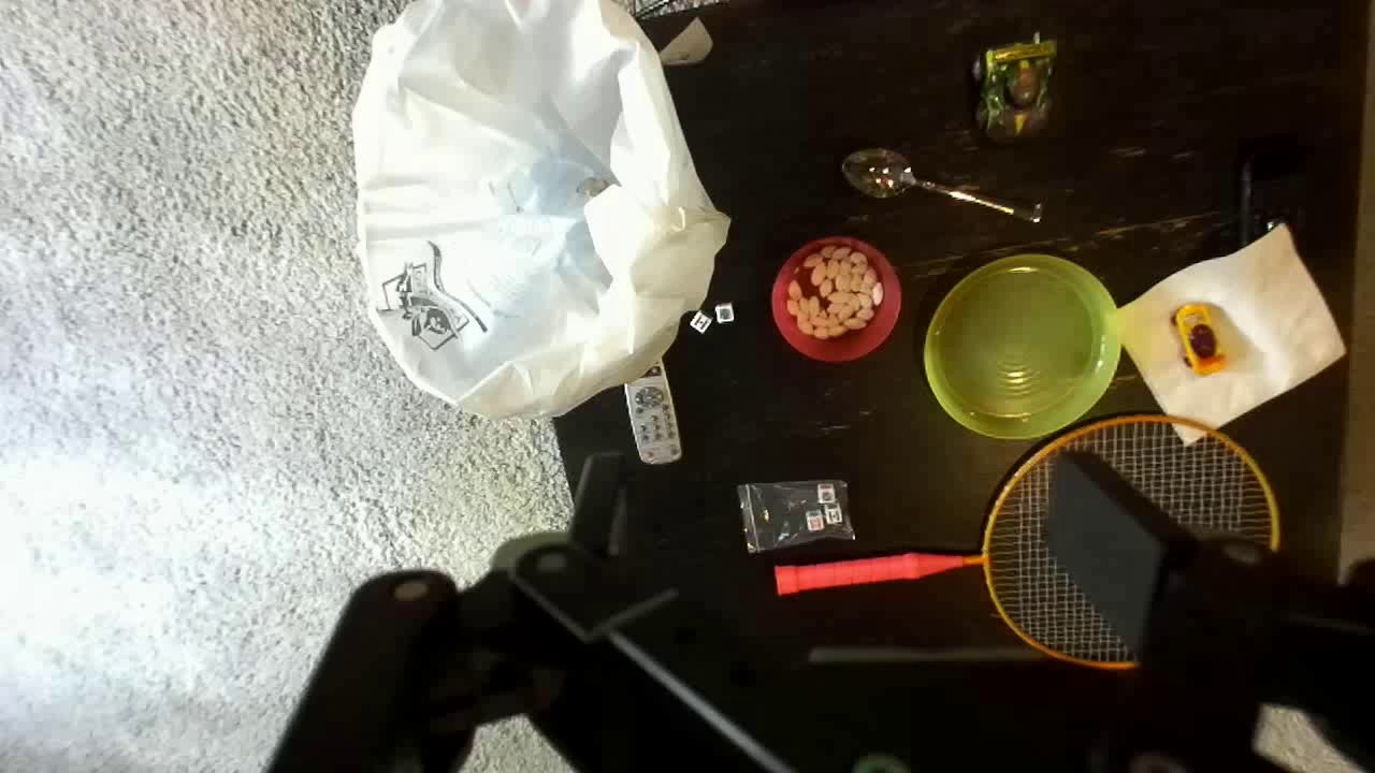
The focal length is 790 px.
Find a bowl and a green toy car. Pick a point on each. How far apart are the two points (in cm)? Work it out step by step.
Bowl: pixel (844, 348), depth: about 80.2 cm
Green toy car: pixel (1016, 95), depth: about 70.5 cm
Gap in the image plane: about 25.9 cm
Depth gap = 80.2 - 70.5 = 9.7 cm
Distance = sqrt(gap in the image plane^2 + depth gap^2) = sqrt(25.9^2 + 9.7^2) = 27.7 cm
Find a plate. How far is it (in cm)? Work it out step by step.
Position in the image: (1019, 346)
Edges: (983, 267), (1063, 427)
Apparent size = sqrt((1063 - 983)^2 + (427 - 267)^2) = 179 px
Real size: about 18.0 cm
Distance = focal length * real size / apparent size = 790 * 18.0 / 179 = 79.4 cm
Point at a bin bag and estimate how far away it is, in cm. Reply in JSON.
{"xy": [485, 106], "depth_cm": 51.7}
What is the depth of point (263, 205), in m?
1.313
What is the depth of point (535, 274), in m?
0.640
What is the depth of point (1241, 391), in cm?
76.2
